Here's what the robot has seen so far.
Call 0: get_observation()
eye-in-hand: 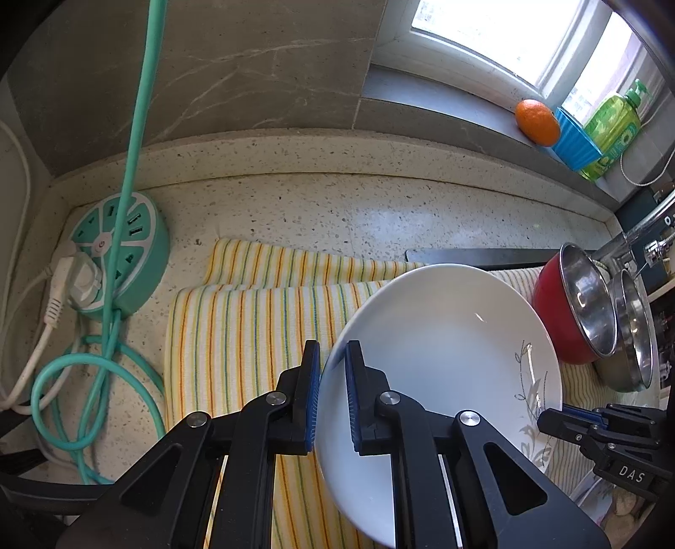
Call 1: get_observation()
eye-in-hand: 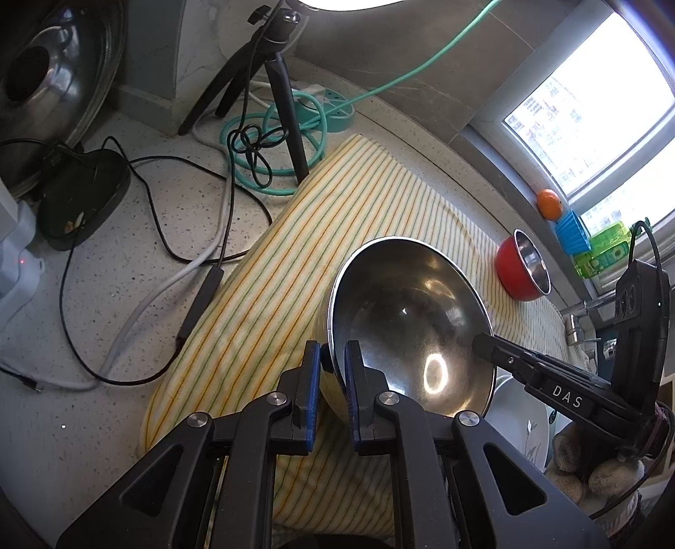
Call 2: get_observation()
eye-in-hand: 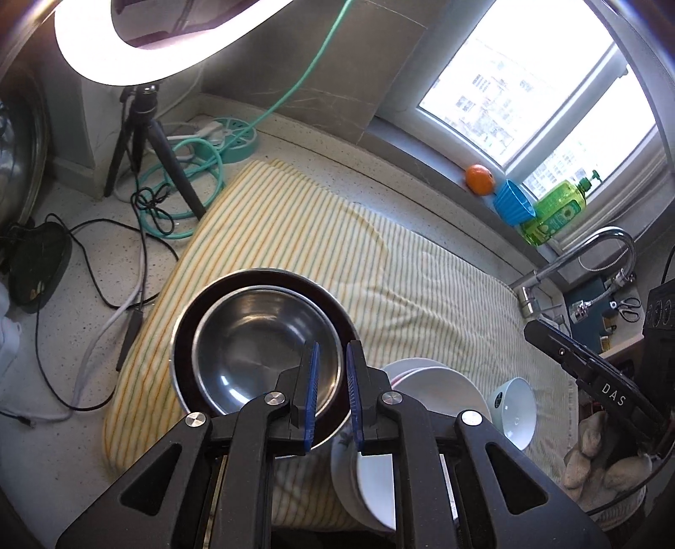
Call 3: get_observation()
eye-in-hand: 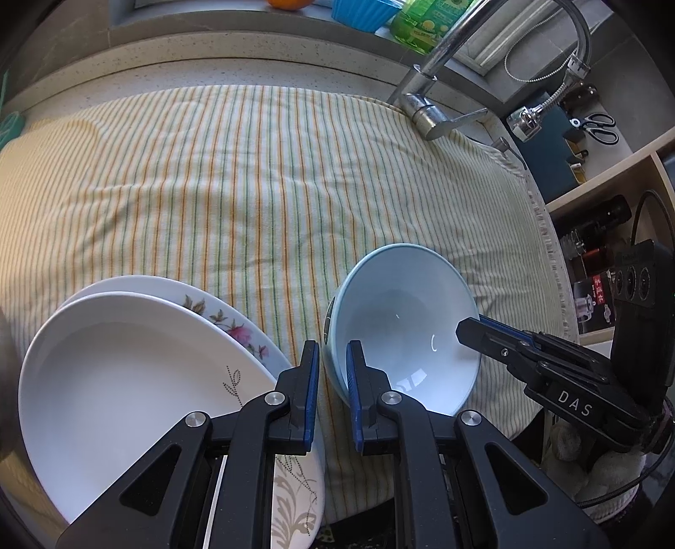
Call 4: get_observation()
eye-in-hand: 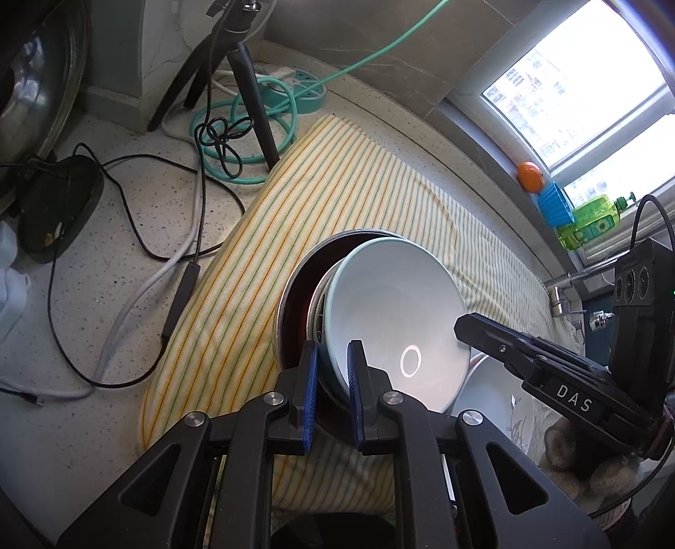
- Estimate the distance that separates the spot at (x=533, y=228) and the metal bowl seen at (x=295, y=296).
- 63.6 cm
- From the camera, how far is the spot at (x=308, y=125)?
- 33.7 cm
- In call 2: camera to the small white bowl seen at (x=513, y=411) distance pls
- 28.7 cm
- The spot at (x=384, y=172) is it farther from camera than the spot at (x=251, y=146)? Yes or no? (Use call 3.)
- Yes
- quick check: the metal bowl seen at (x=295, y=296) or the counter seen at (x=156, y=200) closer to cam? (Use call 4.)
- The metal bowl
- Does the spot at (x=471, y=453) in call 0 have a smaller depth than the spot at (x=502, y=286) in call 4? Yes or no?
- Yes
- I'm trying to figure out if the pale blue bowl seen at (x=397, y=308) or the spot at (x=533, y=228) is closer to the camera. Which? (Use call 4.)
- The pale blue bowl seen at (x=397, y=308)
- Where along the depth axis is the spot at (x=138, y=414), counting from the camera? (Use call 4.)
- 15.1 cm
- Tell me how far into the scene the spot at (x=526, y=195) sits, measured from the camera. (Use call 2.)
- 56.3 cm
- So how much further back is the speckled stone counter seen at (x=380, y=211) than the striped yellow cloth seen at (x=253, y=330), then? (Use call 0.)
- 9.8 cm
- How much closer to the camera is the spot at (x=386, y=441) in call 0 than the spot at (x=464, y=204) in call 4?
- 37.8 cm
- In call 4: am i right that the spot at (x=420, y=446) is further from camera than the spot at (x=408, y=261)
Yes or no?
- No
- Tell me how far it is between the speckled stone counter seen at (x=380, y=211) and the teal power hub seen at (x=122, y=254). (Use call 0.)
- 23.1 cm
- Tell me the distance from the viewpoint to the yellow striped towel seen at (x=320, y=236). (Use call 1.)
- 23.5 cm
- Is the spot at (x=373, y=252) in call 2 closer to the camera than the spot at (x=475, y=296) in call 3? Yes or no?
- No
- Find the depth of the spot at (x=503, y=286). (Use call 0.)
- 15.5 cm
